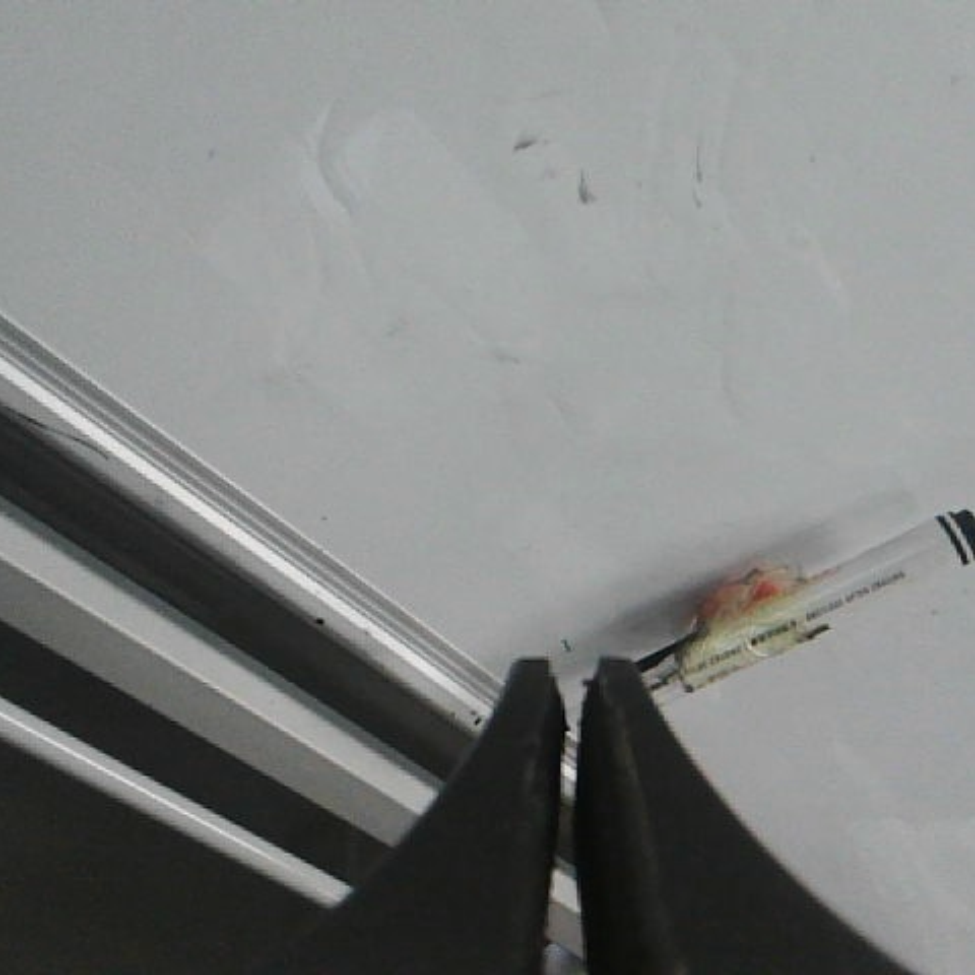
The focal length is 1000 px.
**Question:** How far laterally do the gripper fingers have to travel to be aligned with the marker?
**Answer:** Right by 2.2 inches

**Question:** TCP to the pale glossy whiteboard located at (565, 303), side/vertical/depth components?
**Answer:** Left by 0.0 inches, up by 0.7 inches, forward by 5.7 inches

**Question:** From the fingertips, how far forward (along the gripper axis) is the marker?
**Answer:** Approx. 5.9 inches

